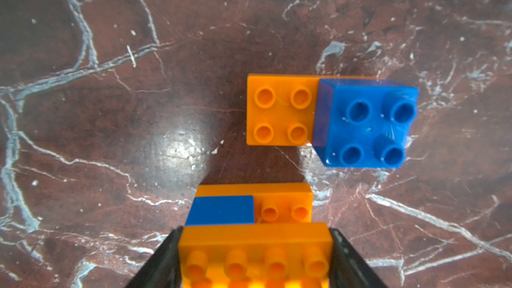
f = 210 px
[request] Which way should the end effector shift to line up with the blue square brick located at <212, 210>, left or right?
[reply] left
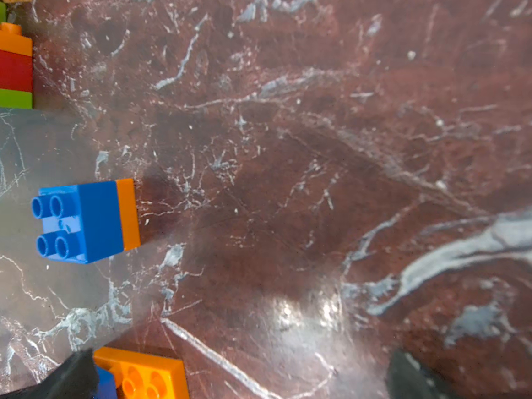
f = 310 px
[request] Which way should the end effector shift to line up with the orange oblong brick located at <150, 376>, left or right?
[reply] left
